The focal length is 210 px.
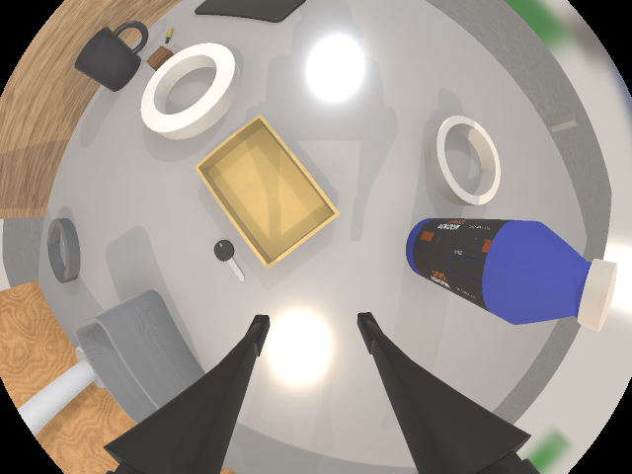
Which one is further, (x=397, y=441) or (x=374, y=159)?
(x=397, y=441)

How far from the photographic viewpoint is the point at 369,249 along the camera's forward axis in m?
0.192

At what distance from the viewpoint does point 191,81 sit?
0.168 metres

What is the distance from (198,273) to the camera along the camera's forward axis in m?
0.187

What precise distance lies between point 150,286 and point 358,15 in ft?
1.371

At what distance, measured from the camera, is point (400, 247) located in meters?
0.193

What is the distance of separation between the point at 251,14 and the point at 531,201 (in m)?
0.457

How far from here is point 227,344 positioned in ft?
0.638

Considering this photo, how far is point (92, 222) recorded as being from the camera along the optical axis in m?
0.175

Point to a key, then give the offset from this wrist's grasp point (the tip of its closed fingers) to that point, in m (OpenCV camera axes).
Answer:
[227,257], offset (-0.079, -0.036, 0.052)

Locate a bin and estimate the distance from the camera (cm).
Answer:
[141, 352], 12.6 cm

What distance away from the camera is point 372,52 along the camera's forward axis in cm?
17.4

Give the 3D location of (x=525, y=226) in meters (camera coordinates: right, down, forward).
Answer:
(0.107, -0.005, 0.072)

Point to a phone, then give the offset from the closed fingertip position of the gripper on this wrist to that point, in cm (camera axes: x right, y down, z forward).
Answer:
(250, 9), offset (-8.2, -34.4, 2.1)

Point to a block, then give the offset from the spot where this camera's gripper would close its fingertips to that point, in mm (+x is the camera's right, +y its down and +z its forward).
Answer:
(159, 57), offset (-178, -260, 5)

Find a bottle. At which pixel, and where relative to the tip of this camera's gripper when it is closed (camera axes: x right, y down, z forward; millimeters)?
(513, 270), offset (95, -39, -61)

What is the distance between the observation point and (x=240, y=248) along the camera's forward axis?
187 mm

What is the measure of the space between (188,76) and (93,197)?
200 mm

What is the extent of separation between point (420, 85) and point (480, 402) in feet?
1.685

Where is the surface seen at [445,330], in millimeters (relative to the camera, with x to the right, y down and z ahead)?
(153, 110, 205)

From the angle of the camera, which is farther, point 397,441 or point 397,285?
point 397,441

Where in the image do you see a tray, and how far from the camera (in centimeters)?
(266, 191), 18.1 centimeters

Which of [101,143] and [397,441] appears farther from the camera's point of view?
[397,441]
